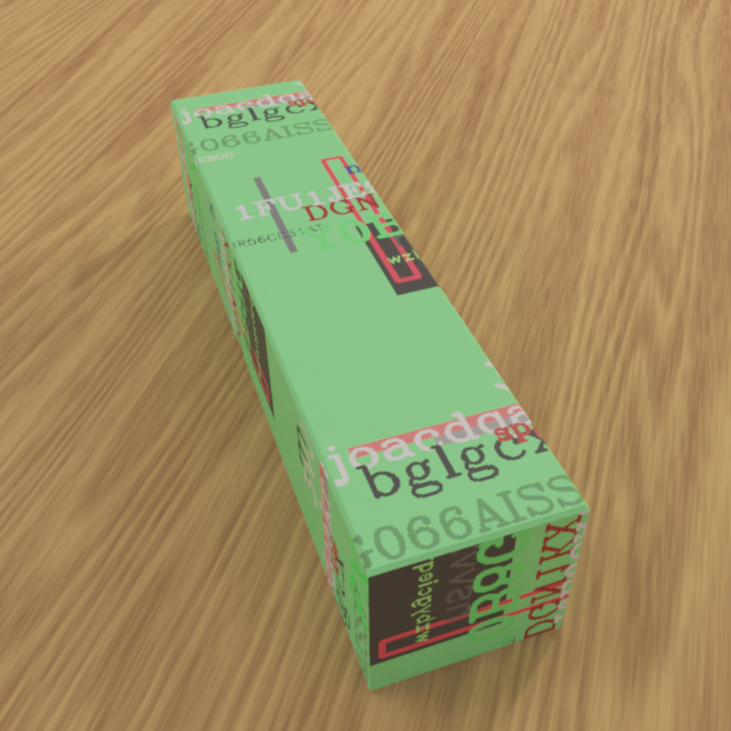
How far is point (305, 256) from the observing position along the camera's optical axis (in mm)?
213

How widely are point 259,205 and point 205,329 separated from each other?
44 millimetres

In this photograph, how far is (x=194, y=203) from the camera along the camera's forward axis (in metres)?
0.276

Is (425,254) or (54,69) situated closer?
(425,254)

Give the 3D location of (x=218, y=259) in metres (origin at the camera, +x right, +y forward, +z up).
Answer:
(-0.040, 0.247, 0.029)

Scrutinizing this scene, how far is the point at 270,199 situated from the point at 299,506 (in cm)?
7.9

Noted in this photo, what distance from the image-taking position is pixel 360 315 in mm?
196

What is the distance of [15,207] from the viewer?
302 mm

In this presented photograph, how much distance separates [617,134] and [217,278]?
166 millimetres

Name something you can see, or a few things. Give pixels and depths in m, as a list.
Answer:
- box (376, 395): 0.178 m

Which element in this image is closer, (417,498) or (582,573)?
(417,498)

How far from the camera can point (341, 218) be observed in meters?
0.224

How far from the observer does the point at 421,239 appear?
11.26 inches

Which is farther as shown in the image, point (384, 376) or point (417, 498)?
point (384, 376)

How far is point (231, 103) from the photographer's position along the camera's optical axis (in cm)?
27.1

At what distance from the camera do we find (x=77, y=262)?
10.99 inches

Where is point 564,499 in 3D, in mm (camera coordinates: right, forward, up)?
(35, 158, -24)

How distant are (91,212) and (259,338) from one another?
0.404 ft
